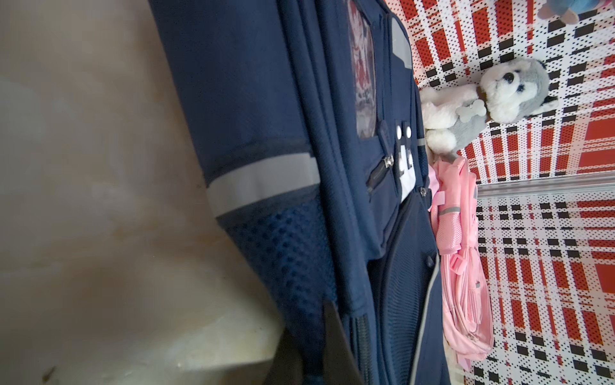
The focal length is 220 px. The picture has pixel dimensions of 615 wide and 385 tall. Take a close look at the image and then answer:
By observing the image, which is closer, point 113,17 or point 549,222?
point 113,17

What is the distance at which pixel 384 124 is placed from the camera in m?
0.20

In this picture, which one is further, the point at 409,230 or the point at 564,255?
the point at 564,255

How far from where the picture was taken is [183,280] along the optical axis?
0.373ft

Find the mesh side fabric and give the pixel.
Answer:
(292,253)

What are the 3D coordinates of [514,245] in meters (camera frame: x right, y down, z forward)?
(0.657, 0.166, 0.690)

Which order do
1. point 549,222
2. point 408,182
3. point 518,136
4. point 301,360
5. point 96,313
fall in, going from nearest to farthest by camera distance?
point 301,360 → point 96,313 → point 408,182 → point 518,136 → point 549,222

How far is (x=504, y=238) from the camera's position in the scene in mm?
711

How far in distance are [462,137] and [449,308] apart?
347mm

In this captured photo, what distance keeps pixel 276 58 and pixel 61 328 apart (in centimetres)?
12.3

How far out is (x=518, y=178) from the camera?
28.23 inches

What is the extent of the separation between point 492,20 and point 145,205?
59.7 centimetres

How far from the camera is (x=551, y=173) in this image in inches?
26.07

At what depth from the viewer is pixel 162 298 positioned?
0.11 meters

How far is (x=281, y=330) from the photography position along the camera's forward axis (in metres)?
0.14

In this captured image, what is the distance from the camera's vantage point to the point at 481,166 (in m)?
0.72

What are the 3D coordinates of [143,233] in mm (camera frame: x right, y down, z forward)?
(-79, 19, 102)

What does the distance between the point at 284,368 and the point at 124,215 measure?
3.64 inches
